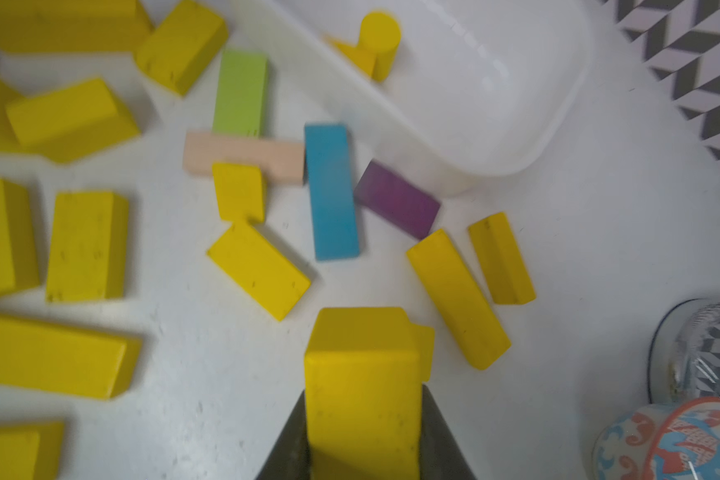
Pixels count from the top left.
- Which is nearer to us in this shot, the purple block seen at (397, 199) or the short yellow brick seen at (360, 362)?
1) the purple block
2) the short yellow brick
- 2
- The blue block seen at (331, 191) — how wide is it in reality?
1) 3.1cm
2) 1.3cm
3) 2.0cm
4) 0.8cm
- 1
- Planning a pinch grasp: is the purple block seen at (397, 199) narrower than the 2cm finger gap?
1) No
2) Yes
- 1
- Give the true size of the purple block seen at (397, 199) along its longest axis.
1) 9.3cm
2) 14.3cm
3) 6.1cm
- 3
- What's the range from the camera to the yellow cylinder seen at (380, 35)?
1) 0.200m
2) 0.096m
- 1
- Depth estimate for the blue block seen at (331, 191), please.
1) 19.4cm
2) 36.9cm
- 1
